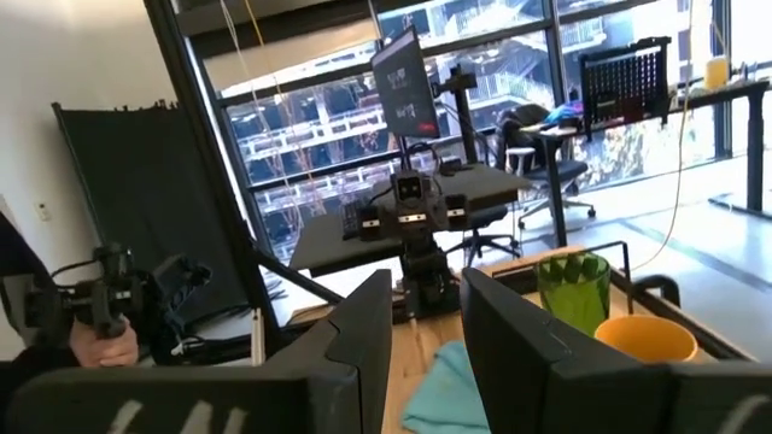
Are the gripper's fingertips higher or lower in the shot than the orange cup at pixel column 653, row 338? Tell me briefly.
In the shot, the gripper's fingertips appear higher than the orange cup at pixel column 653, row 338.

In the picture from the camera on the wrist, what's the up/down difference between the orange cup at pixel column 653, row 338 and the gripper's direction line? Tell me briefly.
About 0.207 meters down.

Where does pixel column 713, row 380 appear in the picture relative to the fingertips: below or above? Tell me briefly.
Pixel column 713, row 380 appears below the fingertips in the picture.

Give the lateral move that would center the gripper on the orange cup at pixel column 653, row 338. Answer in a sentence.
That's 0.266 meters right.

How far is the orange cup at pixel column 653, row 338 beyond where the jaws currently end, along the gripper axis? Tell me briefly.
0.246 meters or so.

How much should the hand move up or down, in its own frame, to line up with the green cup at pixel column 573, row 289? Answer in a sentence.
The gripper should go 0.200 meters down.

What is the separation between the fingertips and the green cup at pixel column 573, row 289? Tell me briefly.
About 0.444 meters.

